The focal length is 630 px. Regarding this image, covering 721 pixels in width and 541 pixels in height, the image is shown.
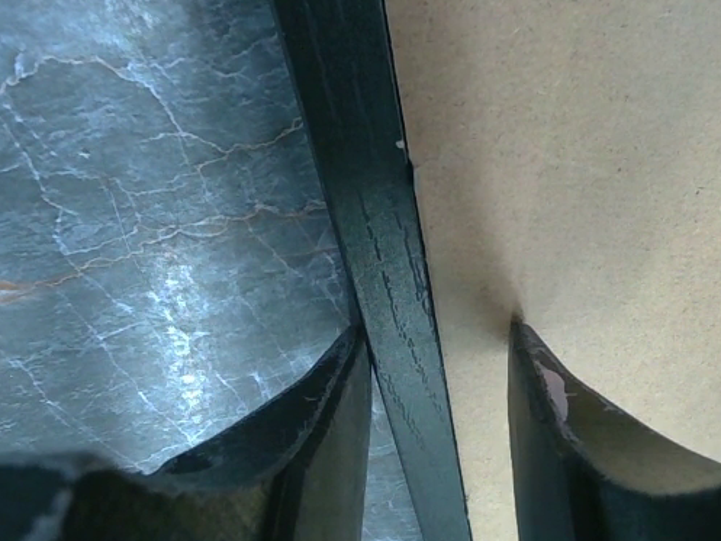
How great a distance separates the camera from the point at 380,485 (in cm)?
20.1

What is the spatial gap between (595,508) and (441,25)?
76mm

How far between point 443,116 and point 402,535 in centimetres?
17.1

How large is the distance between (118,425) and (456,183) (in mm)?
105

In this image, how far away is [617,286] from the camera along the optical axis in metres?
0.14

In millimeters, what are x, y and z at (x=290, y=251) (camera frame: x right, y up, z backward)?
(-14, 4, -133)

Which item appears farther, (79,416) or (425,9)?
(79,416)

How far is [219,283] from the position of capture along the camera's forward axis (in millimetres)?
137

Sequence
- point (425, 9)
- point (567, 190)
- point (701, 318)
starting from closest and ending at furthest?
point (425, 9), point (567, 190), point (701, 318)

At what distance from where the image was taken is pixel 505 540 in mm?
226

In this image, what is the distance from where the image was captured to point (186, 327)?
0.14 metres

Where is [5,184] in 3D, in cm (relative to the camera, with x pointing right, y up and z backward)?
(-6.0, 1.5, -11.6)

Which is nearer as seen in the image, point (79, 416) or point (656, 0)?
point (656, 0)

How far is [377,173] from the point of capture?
11.4 cm

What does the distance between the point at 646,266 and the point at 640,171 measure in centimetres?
2.8

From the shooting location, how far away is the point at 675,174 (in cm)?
12.3

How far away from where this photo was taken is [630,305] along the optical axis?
0.15m

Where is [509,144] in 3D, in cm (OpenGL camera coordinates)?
(2.8, 2.4, -11.4)

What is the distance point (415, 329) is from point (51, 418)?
0.09 metres

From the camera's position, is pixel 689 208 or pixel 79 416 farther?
pixel 79 416

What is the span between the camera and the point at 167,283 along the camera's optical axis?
135mm

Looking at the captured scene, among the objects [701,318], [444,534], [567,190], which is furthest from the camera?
[444,534]

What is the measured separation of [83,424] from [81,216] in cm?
6.4
